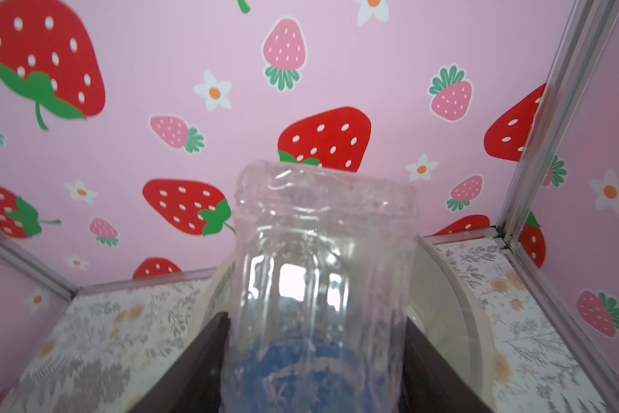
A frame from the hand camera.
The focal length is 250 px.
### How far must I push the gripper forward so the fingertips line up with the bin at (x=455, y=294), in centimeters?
10.2 centimeters

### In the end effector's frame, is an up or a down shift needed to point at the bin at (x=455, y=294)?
down

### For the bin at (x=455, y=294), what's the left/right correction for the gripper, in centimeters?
13.8 centimeters to the right

